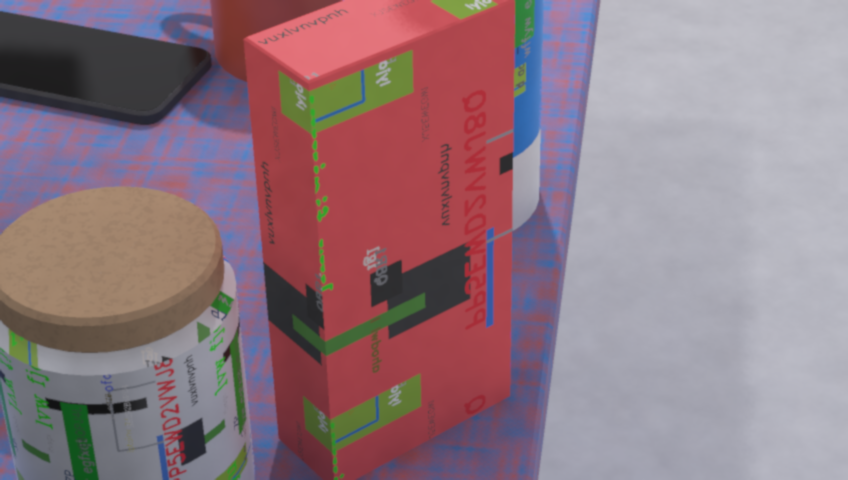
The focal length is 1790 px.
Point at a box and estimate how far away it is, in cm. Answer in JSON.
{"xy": [384, 221], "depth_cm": 63.1}
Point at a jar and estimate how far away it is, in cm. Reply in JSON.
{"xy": [121, 342], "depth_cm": 59.1}
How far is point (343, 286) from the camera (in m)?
0.633
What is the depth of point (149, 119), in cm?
89.8
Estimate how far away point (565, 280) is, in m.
2.181
